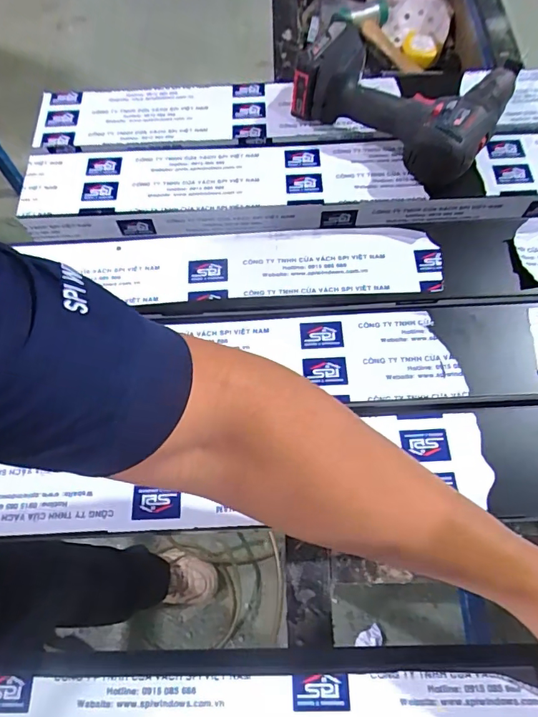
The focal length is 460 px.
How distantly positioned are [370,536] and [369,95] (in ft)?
1.686

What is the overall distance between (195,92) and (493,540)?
0.652 meters

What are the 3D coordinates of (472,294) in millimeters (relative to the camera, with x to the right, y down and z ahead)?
(215, -68, 495)

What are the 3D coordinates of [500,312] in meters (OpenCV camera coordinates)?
(0.241, -0.048, 0.486)

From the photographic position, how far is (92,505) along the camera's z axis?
1.353 feet

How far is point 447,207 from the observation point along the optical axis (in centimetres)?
56.3

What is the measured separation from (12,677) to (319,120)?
660 mm

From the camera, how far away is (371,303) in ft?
1.629

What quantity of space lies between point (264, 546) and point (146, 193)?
99.4cm

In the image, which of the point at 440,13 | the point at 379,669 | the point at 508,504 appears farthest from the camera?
the point at 440,13

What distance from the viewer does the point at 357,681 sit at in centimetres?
35.7

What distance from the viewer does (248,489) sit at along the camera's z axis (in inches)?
10.74

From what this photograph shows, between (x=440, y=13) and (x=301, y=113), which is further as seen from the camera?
(x=440, y=13)

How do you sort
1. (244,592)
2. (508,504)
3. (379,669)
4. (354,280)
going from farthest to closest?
(244,592) > (354,280) > (508,504) > (379,669)

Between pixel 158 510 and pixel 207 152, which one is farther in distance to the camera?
pixel 207 152

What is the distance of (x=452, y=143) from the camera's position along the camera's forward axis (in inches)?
19.70

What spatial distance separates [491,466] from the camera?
0.422 meters

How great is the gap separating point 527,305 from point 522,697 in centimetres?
35.1

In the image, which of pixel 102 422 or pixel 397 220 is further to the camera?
pixel 397 220

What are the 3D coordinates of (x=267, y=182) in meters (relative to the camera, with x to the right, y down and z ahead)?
(-0.002, -0.214, 0.562)

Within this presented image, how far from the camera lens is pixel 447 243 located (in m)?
0.518

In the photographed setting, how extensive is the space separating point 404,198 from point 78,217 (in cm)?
39.6

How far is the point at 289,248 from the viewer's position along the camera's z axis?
52.0 cm
